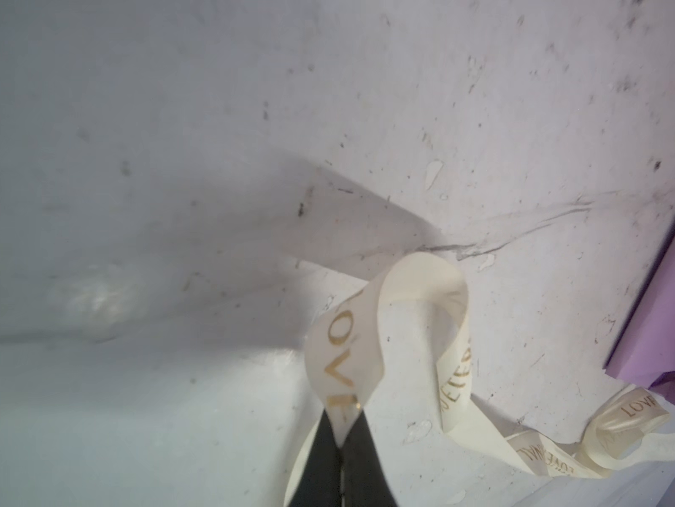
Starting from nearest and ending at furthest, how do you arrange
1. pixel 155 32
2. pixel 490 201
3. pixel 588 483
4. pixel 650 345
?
pixel 155 32, pixel 490 201, pixel 650 345, pixel 588 483

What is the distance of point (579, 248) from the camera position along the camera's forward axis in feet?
0.53

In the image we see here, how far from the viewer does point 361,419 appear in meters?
0.08

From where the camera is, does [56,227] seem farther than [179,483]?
No

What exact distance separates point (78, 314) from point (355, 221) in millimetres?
86

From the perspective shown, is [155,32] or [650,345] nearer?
[155,32]

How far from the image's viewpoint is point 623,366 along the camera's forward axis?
21.3cm

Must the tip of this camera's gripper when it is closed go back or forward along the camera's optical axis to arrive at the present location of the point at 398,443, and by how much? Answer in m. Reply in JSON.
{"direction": "forward", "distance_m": 0.058}

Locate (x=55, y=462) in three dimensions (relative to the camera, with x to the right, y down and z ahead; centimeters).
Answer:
(-8.7, 6.0, 9.1)

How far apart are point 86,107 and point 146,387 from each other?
77 mm

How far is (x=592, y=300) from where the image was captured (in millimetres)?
185

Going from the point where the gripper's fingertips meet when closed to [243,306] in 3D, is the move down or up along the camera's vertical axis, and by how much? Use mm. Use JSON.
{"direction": "up", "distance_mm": 33}

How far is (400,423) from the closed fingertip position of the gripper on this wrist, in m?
0.07

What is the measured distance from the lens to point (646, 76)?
139mm

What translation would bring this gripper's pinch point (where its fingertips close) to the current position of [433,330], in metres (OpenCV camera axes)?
(0.044, -0.015, 0.042)

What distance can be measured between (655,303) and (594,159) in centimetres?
13.7

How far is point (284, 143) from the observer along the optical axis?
87mm

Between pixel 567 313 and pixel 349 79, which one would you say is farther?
pixel 567 313

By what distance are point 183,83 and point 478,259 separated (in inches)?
5.10

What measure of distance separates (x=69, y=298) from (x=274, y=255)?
2.17 inches

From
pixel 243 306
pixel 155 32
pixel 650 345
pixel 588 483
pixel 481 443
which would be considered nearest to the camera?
pixel 155 32

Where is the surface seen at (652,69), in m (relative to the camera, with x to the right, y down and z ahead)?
(0.160, -0.087, 0.139)

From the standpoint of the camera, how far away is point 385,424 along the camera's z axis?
5.68 inches

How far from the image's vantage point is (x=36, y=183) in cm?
7.0

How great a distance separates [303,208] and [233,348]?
0.05 meters

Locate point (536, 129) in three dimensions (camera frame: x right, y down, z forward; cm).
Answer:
(8.8, -5.1, 12.3)

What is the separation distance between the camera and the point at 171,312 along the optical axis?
90 millimetres
